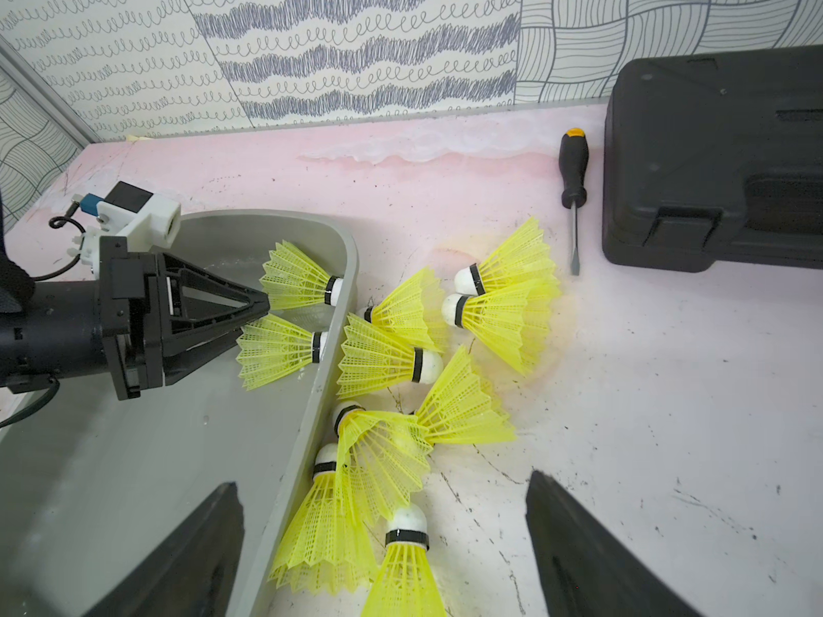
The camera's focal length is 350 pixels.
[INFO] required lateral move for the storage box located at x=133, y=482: left
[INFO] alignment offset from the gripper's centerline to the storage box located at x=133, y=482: left 21.0 cm and down 16.8 cm
